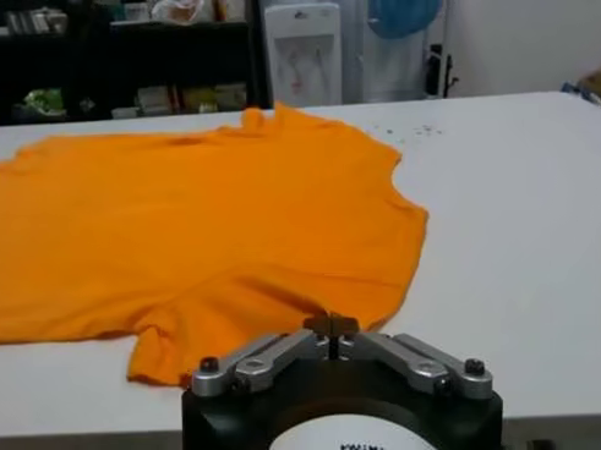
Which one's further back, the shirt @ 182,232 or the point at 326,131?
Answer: the point at 326,131
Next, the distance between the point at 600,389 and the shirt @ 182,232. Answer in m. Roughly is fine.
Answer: approx. 0.34 m
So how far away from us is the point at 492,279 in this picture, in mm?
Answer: approx. 302 mm
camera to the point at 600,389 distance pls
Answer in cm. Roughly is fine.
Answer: approx. 22 cm
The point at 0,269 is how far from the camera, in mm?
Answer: approx. 354 mm
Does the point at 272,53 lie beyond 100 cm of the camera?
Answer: yes
